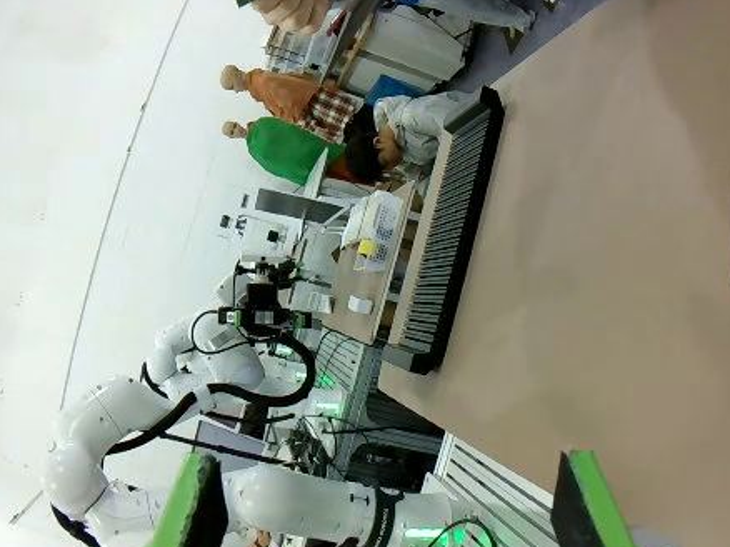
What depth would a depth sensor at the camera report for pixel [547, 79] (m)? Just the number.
0.82

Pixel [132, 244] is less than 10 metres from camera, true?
yes

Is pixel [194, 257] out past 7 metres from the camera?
no

